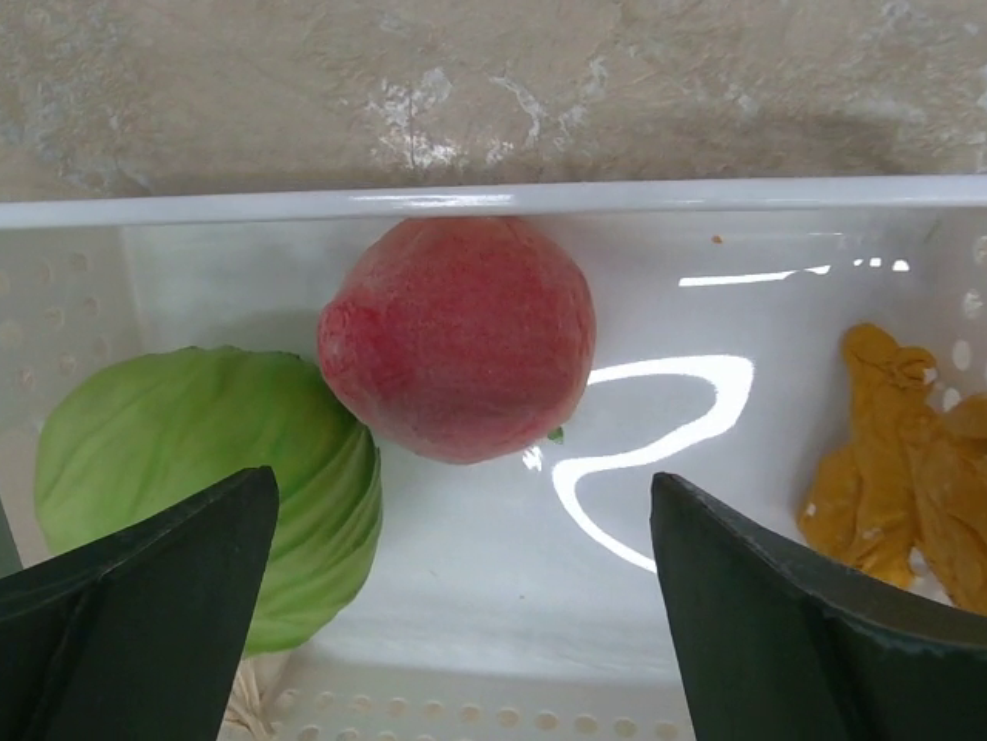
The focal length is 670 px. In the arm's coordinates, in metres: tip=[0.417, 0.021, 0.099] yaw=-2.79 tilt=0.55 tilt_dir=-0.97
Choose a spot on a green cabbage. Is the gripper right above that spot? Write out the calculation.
Green cabbage: at (188, 416)
Where the gripper would land: (477, 445)
Error right in the picture ≈ -0.074 m
Error up in the picture ≈ 0.006 m
Picture right, in the arm's axes = (cos(yaw), sin(yaw)) = (cos(-2.79), sin(-2.79)) = (-0.939, -0.344)
Picture up, in the arm's axes = (-sin(yaw), cos(yaw)) = (0.344, -0.939)
Move = error right * picture right + error up * picture up = -0.074 * (-0.939, -0.344) + 0.006 * (0.344, -0.939) = (0.072, 0.020) m
Target = tip + move = (0.417, 0.021) + (0.072, 0.020) = (0.489, 0.041) m
Length of the move = sqrt(0.072^2 + 0.020^2) = 0.075 m
Lined up (within 0.02 m)? 0.075 >= 0.02, so no
